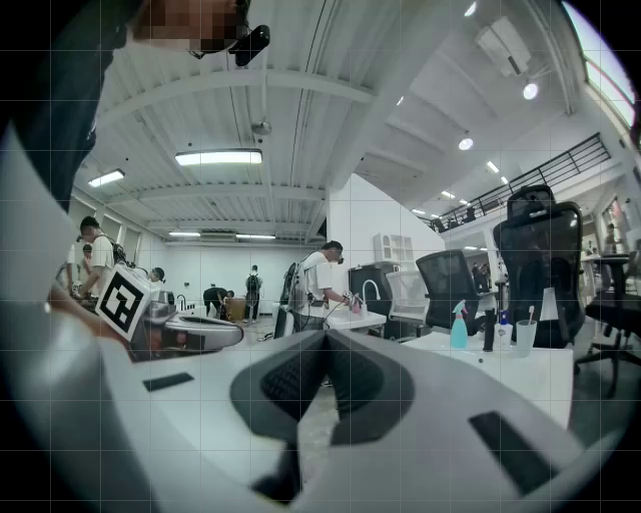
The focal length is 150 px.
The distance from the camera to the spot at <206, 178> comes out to 215 centimeters.
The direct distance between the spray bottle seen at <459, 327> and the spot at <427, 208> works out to 735 centimeters.
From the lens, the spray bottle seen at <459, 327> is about 51 centimeters away.
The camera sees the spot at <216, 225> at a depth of 383 centimeters.
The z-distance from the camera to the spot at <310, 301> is 130 centimeters.
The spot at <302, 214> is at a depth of 385 centimeters.
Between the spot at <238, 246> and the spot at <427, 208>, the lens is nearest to the spot at <238, 246>.
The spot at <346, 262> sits 222 centimeters from the camera.
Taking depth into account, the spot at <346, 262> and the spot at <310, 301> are 106 centimeters apart.
